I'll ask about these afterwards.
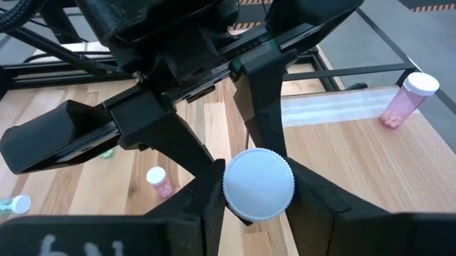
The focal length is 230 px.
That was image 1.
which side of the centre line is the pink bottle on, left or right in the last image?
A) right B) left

A

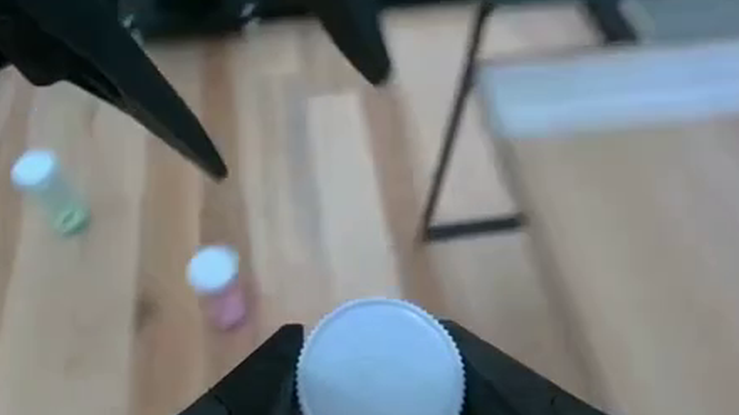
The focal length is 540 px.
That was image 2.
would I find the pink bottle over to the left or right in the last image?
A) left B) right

A

